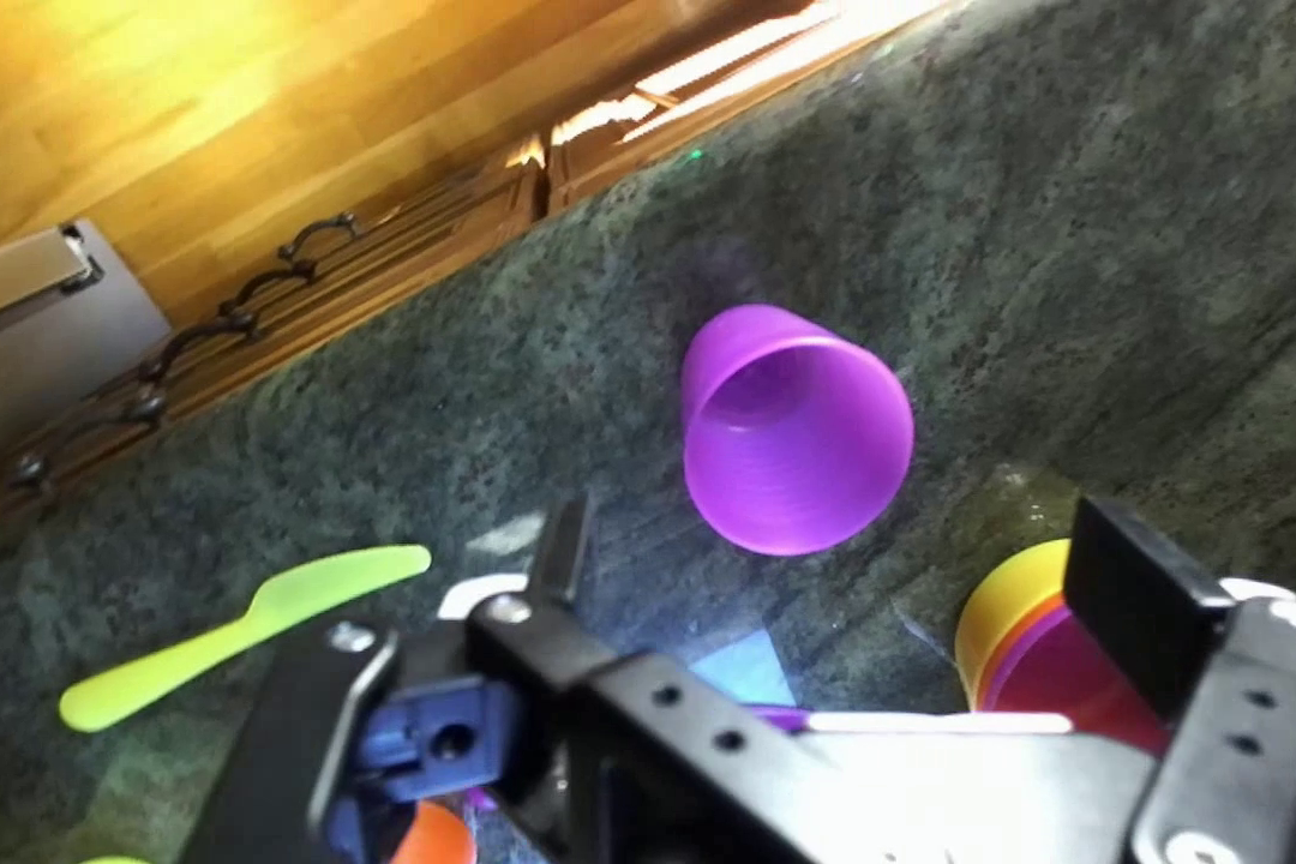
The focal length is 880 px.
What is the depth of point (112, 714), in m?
0.387
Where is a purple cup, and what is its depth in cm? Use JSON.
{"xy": [799, 432], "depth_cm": 35.6}
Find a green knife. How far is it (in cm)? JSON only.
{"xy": [247, 624], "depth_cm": 38.0}
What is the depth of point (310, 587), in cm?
37.8
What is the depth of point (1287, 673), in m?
0.099
